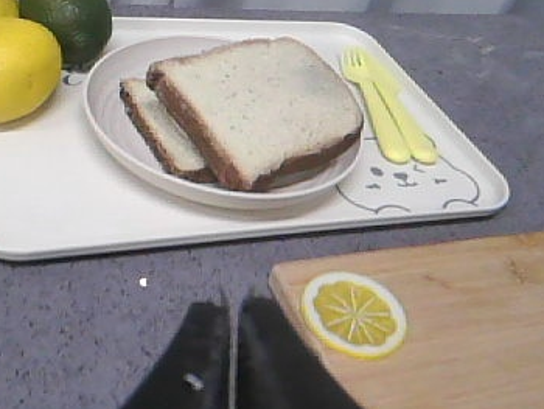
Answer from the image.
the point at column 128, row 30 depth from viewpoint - 62.1 cm.
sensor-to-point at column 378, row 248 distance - 49.1 cm.
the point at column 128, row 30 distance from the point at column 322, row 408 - 57.5 cm.
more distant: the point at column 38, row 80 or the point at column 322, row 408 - The point at column 38, row 80.
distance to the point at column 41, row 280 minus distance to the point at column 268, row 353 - 30.6 cm.
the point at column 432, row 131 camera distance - 61.1 cm.
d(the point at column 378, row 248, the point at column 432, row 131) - 15.9 cm.
